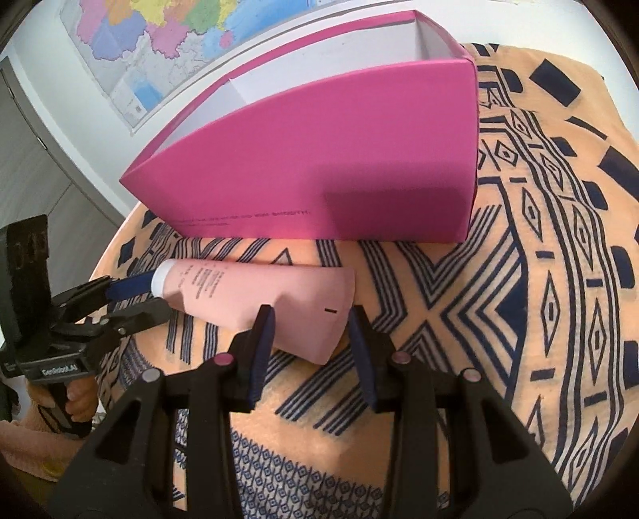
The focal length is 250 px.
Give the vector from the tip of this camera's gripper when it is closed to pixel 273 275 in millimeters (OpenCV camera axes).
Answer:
(-23, -22, 15)

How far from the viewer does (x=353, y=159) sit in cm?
10.2

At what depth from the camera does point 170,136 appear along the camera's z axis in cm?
23.6

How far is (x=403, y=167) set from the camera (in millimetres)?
96

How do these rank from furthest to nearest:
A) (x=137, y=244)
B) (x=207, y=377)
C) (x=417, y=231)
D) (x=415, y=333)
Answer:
(x=137, y=244) > (x=417, y=231) > (x=415, y=333) > (x=207, y=377)

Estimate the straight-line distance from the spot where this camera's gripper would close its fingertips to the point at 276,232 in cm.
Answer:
7.7

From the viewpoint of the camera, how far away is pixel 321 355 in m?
0.119

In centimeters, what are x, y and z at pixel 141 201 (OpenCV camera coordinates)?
(-17.6, -5.2, 20.9)

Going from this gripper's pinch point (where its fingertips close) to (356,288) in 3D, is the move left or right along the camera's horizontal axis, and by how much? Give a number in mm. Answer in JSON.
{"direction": "right", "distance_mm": 25}

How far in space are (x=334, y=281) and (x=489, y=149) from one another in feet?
0.563

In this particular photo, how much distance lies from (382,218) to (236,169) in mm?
86

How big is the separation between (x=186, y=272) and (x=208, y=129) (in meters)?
0.107

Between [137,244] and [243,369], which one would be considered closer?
[243,369]

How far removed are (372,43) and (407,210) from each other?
0.239 metres

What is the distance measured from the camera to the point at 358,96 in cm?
7.4

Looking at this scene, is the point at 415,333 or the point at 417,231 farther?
the point at 417,231

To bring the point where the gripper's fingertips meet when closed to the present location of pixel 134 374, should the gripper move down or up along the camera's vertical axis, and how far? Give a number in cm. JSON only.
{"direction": "down", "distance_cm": 8.2}

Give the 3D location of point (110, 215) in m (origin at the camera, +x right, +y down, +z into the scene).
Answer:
(-1.147, -0.203, 1.062)

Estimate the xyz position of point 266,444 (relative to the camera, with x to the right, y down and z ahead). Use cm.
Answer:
(-2.4, 10.5, 10.1)

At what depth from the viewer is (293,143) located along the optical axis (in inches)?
4.06

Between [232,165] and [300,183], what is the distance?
4.0cm

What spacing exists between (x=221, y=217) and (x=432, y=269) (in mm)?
155

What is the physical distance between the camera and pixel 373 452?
0.267 ft

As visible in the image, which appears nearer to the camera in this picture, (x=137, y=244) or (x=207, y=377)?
(x=207, y=377)

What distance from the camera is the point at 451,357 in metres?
0.094

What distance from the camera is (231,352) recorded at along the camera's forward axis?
0.081m

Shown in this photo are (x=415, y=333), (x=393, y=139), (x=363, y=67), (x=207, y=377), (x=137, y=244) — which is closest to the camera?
(x=207, y=377)
